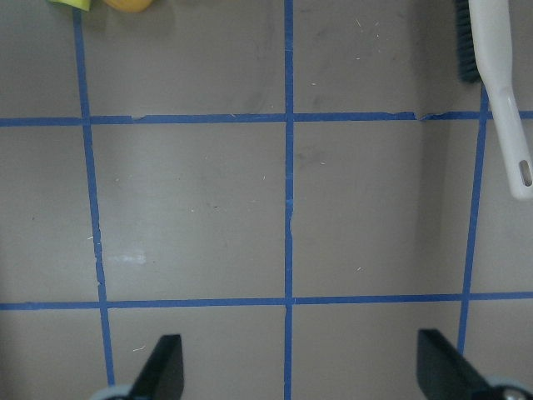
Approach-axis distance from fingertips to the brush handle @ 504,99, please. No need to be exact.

approx. 260mm

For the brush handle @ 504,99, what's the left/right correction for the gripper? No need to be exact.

232mm to the right

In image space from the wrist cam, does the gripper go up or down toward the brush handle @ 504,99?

up

